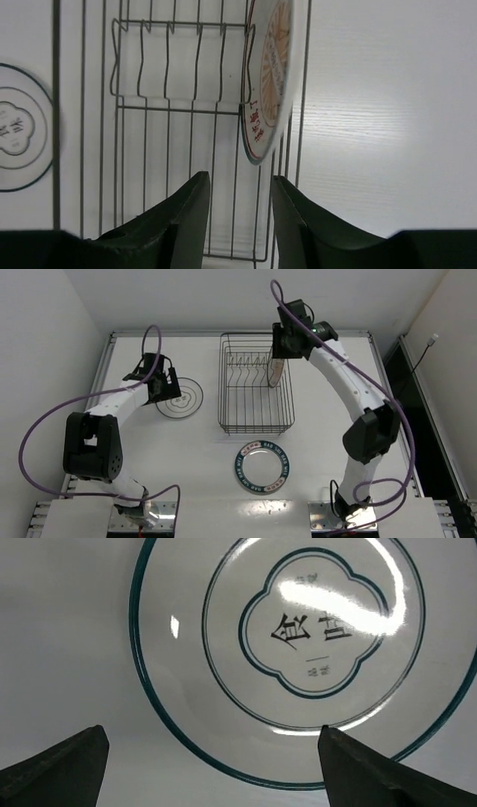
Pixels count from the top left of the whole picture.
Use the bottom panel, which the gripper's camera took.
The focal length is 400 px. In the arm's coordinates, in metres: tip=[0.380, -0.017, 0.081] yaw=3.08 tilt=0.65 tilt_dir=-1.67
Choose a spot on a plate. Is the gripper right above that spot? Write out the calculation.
Plate: at (311, 610)
Where the gripper would land: (212, 691)
Offset right in the picture ≈ 0.052 m
Offset up in the picture ≈ 0.044 m
Picture right, in the arm's axes = (cos(yaw), sin(yaw)) = (cos(3.08), sin(3.08)) = (-0.998, 0.062)
Picture up, in the arm's axes = (-sin(yaw), cos(yaw)) = (-0.062, -0.998)
Move = offset right × picture right + offset up × picture up = 0.052 × (-0.998, 0.062) + 0.044 × (-0.062, -0.998) = (-0.055, -0.041) m
Goal = tip + move = (0.380, -0.017) + (-0.055, -0.041) = (0.325, -0.058) m
Length of the move = √((-0.055)² + (-0.041)²) = 0.069 m
Lined up (within 0.02 m)? 0.069 ≥ 0.02, so no
